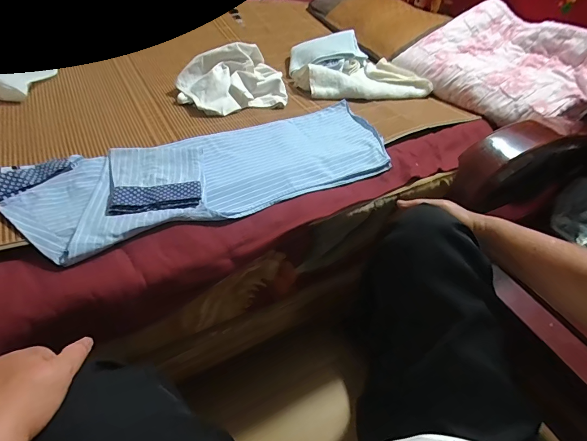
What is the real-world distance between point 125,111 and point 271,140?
1.066ft

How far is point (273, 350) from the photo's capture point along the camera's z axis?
2.258 feet

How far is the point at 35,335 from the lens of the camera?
40.4cm

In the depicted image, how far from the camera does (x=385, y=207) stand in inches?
25.87

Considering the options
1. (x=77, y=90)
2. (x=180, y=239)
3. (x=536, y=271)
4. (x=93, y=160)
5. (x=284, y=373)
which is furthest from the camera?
(x=77, y=90)

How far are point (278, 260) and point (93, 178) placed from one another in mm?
330

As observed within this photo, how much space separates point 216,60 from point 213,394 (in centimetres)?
70.9

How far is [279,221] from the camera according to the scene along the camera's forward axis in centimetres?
56.0

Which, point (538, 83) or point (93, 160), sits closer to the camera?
point (93, 160)

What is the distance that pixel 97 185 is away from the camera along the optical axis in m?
0.562

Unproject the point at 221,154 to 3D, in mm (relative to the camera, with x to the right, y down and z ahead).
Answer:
(-133, -122, 651)

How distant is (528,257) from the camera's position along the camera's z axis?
1.402 ft

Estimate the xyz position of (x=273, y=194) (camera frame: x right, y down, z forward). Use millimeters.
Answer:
(-34, -43, 588)

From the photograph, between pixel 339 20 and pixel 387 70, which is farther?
pixel 339 20

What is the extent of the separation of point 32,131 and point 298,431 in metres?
0.766

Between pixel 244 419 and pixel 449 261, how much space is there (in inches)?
18.21

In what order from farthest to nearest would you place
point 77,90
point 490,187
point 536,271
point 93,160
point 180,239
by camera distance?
point 490,187 > point 77,90 > point 93,160 > point 180,239 > point 536,271

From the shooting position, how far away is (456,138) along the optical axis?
77.9 centimetres

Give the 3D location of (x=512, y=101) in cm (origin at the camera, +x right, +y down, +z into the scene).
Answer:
(51.0, -27.8, 81.9)

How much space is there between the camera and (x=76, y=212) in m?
0.510

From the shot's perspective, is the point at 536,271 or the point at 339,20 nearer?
the point at 536,271

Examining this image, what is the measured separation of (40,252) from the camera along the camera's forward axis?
0.456 metres

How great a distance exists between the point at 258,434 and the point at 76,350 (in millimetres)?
425
